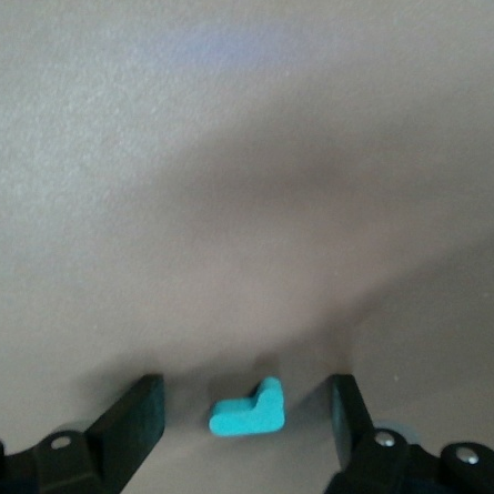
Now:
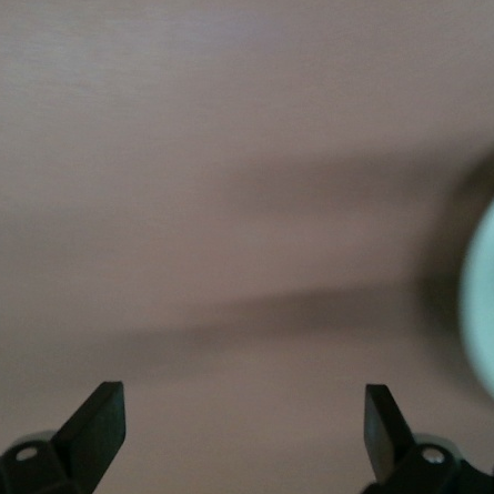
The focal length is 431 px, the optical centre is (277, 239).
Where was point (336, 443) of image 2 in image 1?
out of view
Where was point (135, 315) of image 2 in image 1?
[311, 67]
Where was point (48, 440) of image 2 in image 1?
on the gripper
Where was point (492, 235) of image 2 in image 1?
out of view
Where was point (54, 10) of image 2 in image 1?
out of view
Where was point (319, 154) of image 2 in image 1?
out of view
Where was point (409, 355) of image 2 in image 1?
out of view
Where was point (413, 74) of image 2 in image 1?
out of view
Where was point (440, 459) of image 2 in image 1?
on the gripper
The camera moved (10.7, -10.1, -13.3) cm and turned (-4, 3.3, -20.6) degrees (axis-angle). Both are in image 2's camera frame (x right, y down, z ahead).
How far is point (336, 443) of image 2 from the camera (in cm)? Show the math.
Same point in image 1: out of view, so can't triangulate
Depth ≈ 28.6 cm
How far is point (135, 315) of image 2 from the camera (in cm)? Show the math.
Same point in image 1: (311, 67)
Lens distortion: small
With the camera's turn undone = (311, 67) rotated by (4, -3.3, 20.6) degrees = (352, 52)
Disparity in y = 52 - 315 = -263 px
Pixels from centre = 52 - 239 = -187 px
Depth = (focal length * move down - pixels from centre * move ahead) / disparity = (431 * (-10.1) - (-187) * (-13.3)) / (-263) = (-4353.1 - 2487.1) / (-263) = -6840.2 / (-263) = 26.0 cm
